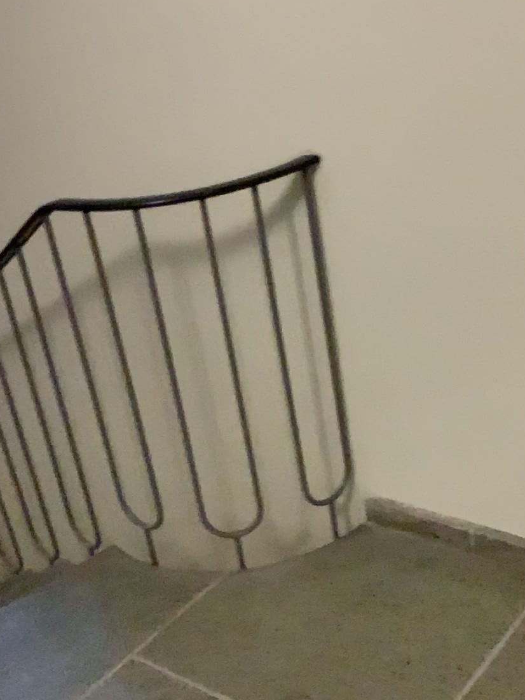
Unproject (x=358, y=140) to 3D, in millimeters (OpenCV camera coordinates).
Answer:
(197, -432, 2100)

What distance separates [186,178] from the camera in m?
2.49

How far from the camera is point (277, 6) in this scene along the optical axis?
6.86ft

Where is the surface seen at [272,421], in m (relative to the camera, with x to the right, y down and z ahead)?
(0.03, 0.18, 2.60)

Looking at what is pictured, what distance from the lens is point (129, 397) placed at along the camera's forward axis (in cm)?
264

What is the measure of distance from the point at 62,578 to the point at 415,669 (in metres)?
0.99

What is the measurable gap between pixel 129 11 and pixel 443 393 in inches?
44.5

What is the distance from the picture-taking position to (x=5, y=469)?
10.1 feet

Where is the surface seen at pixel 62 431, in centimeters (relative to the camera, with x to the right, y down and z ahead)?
(-53, 22, 276)

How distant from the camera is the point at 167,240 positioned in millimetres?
2636

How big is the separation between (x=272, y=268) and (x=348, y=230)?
28cm

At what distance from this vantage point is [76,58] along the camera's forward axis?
2.55 metres

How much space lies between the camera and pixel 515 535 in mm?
2243

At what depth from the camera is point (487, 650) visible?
200cm

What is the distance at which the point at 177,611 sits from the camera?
2.29 m
